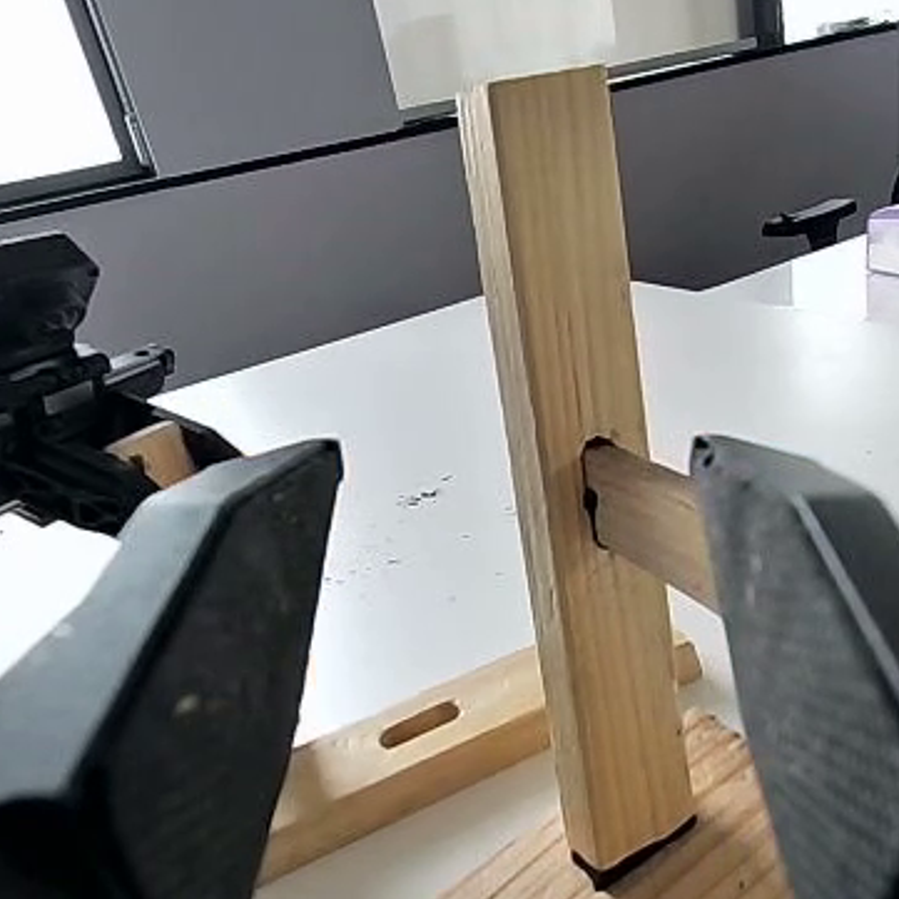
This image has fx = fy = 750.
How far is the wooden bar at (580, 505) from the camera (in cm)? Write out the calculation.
Real span ≈ 20.7 cm
Edges: (530, 77), (623, 861)
Span in the image = sqrt((623 - 530)^2 + (861 - 77)^2) = 789 px
Depth = focal length * real span / span in the image = 750 * 20.7 / 789 = 19.7 cm
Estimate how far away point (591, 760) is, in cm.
20.2
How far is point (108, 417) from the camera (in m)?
0.276
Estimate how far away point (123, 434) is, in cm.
27.6
